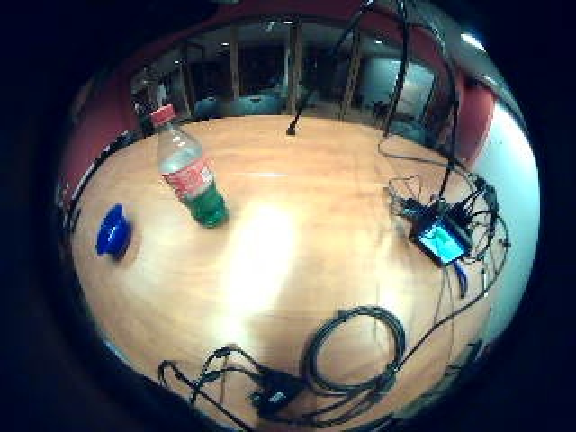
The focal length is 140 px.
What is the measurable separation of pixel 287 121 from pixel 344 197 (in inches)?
20.43

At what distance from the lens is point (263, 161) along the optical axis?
384 millimetres

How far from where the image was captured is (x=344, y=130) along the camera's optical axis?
0.55 m

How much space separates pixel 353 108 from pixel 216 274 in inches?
122.93

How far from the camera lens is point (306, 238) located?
9.46 inches

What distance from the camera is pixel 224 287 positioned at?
0.18 meters

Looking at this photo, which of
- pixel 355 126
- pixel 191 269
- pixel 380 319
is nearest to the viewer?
pixel 380 319

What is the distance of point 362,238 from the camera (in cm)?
23.8

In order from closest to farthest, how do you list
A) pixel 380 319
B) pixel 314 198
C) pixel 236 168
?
1. pixel 380 319
2. pixel 314 198
3. pixel 236 168

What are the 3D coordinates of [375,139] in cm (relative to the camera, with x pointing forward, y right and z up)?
(50.8, 37.2, 30.9)

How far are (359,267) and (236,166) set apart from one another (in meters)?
0.39

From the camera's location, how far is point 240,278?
0.20m

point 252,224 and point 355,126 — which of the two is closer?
point 252,224

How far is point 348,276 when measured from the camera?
19.9 cm

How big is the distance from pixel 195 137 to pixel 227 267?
0.67 meters

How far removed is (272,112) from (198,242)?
99.9 cm

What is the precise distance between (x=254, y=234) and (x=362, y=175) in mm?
318

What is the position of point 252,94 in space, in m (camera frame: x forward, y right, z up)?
(2.099, -0.773, 2.235)

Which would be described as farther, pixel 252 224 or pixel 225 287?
pixel 252 224

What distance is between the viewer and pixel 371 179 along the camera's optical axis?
0.34 m

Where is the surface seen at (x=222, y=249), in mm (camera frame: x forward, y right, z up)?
(223, -126, -74)

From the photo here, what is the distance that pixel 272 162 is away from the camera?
1.245 feet

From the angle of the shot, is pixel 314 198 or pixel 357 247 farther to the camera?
pixel 314 198
